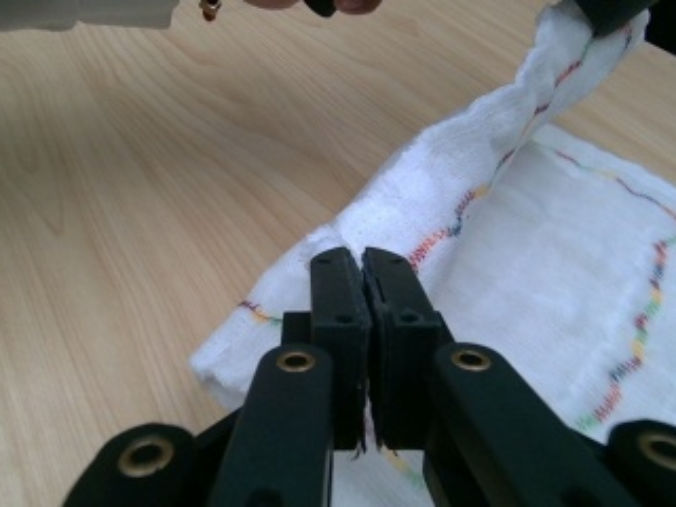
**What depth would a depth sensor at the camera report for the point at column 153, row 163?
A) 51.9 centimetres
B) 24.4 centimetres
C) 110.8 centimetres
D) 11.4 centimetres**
B

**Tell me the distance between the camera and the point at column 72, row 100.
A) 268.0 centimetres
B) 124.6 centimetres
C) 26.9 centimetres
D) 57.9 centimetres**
C

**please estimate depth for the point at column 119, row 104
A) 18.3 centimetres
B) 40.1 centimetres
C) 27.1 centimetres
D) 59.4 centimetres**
C

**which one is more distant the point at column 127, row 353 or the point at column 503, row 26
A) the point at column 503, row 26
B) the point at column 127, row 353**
A

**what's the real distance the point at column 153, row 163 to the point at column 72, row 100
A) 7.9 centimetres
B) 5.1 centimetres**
A

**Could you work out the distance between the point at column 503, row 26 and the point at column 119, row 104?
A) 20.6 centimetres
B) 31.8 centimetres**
B

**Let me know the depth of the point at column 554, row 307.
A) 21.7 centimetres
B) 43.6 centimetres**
A

